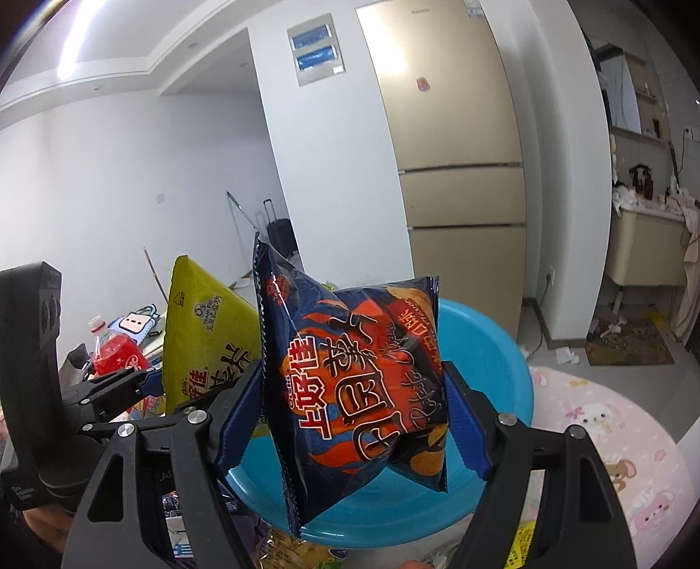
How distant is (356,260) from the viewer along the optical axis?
6.068 ft

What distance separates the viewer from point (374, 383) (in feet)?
0.323

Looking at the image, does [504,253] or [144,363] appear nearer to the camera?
[144,363]

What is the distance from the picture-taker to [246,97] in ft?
8.647

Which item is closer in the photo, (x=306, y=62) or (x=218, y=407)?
(x=218, y=407)

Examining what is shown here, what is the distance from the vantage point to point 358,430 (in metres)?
0.091

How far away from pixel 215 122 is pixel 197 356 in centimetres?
325.1

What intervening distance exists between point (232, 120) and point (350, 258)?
2417 mm

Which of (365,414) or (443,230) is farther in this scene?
(443,230)

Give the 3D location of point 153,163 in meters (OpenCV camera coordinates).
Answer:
(-1.825, -1.192, 1.797)

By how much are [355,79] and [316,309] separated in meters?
1.673

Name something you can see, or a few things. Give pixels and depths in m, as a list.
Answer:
- dark-blue chip bag [359, 390]: 0.097 m
- blue basin [495, 363]: 0.261 m

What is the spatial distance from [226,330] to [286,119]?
5.851ft

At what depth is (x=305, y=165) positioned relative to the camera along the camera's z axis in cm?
162.2

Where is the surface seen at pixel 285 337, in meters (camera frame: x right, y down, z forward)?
(-0.026, 0.018, 0.105)

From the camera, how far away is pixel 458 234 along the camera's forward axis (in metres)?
1.024

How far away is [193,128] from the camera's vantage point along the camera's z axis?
2.101 m

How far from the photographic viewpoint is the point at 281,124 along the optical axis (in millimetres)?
1511
